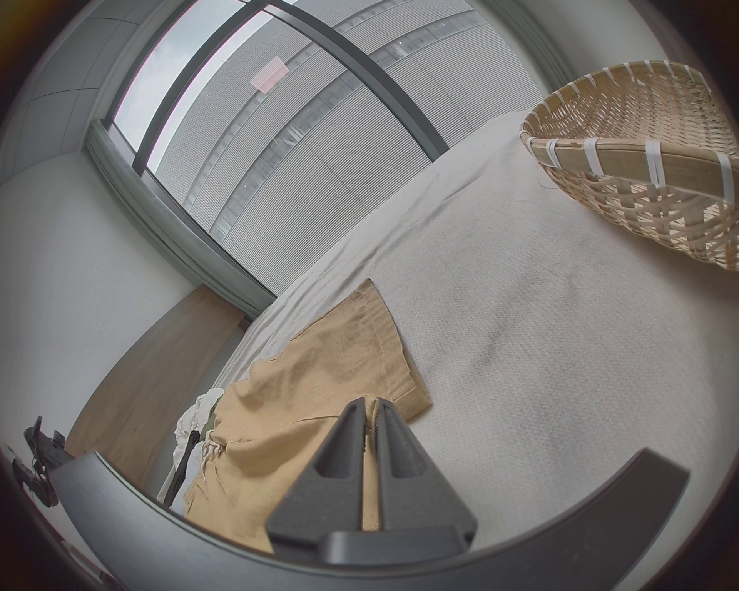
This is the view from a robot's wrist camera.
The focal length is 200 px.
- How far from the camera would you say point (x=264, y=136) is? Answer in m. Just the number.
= 0.869
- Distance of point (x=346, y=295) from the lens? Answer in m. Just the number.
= 0.347
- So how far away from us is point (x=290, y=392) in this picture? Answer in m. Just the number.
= 0.233
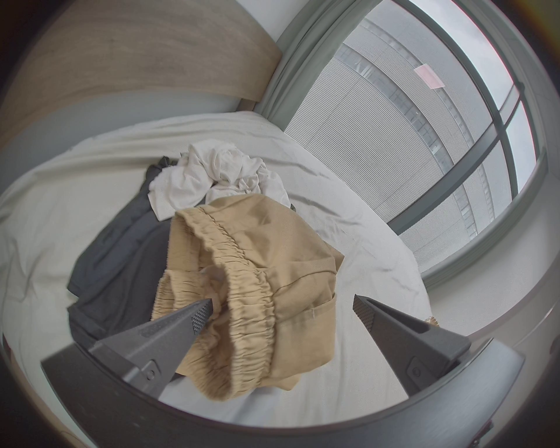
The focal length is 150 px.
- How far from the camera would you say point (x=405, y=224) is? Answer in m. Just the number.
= 1.141
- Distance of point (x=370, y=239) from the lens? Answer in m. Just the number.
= 0.663
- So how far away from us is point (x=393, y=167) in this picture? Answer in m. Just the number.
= 1.033
